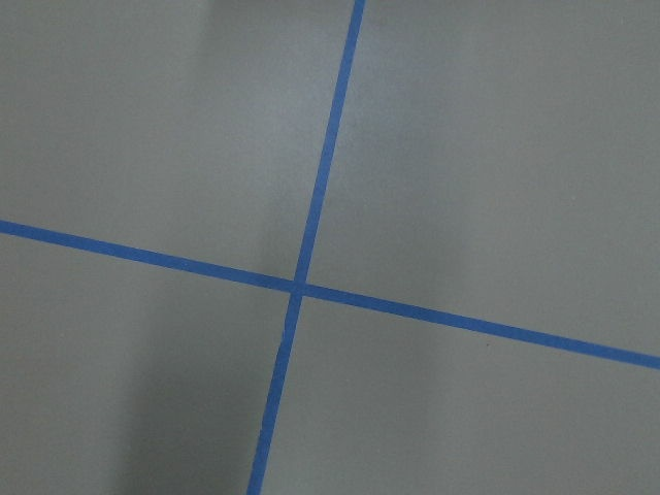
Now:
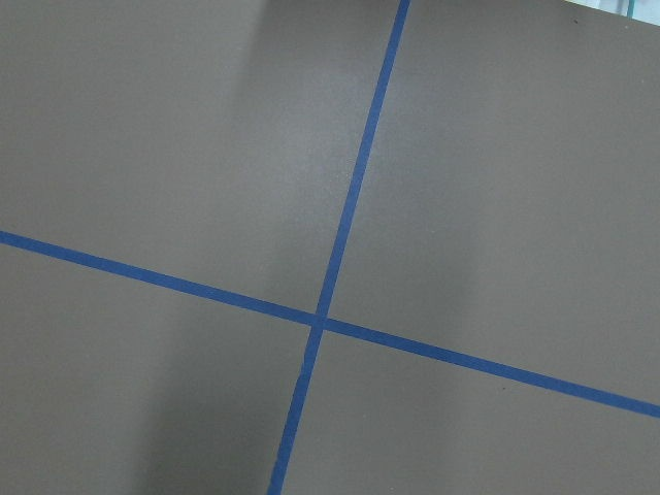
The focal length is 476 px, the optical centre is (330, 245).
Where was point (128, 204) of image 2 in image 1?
[91, 177]
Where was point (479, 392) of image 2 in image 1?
[462, 349]
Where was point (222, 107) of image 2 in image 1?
[184, 70]
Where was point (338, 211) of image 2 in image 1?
[312, 174]
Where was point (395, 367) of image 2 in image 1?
[377, 329]
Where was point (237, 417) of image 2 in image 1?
[219, 388]
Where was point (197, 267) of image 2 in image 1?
[168, 239]
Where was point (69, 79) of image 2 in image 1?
[19, 47]
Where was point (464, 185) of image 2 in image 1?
[441, 140]
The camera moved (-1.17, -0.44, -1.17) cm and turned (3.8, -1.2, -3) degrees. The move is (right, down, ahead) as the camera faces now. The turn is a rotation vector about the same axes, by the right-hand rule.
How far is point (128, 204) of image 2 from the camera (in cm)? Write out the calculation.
Same point in image 1: (91, 177)
Lens distortion: small
Without the rotation = (91, 177) rotated by (-3.8, 1.2, 3) degrees = (108, 198)
Disparity in x = 108 - 128 = -20 px
Pixels from centre = 108 - 330 = -222 px
Depth = (focal length * move right - pixels from centre * move ahead) / disparity = (476 * (-1.17) - (-222) * (-1.17)) / (-20) = (-556.92 - 259.74) / (-20) = -816.66 / (-20) = 40.8 cm
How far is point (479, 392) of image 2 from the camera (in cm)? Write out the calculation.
Same point in image 1: (462, 349)
Lens distortion: small
Without the rotation = (462, 349) rotated by (-3.8, 1.2, 3) degrees = (469, 391)
Disparity in x = 469 - 479 = -10 px
Pixels from centre = 469 - 330 = 139 px
Depth = (focal length * move right - pixels from centre * move ahead) / disparity = (476 * (-1.17) - 139 * (-1.17)) / (-10) = (-556.92 - (-162.63)) / (-10) = -394.29 / (-10) = 39.4 cm
